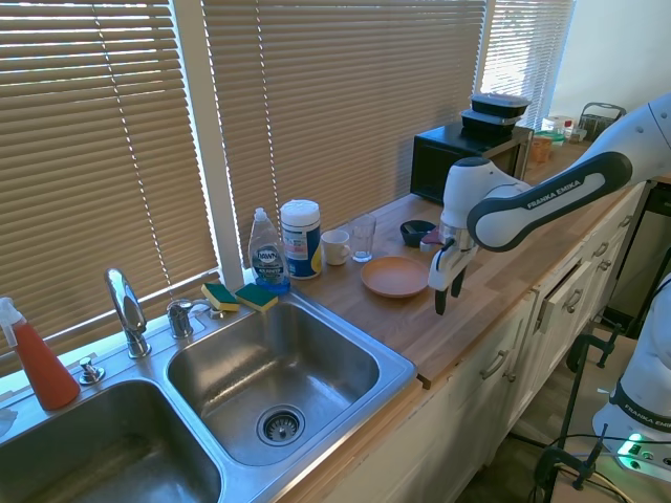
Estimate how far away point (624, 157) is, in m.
0.622
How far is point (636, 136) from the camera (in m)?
0.621
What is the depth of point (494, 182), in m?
0.799
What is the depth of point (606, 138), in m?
0.648
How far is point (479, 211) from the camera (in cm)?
73.6
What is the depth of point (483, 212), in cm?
72.8
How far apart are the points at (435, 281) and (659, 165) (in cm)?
41.2
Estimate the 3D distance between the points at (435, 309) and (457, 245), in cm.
17.4
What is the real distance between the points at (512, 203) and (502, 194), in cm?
5.6
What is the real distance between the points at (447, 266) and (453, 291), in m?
0.195
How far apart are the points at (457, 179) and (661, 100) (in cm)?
32.1
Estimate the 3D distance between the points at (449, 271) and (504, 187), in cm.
19.9
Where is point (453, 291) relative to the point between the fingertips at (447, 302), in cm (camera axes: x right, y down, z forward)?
2.2, -2.2, 2.6
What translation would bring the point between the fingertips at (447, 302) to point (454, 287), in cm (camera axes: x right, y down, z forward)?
2.3, -3.3, 1.9
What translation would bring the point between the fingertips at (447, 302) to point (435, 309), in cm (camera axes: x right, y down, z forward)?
-3.5, 1.3, -3.2
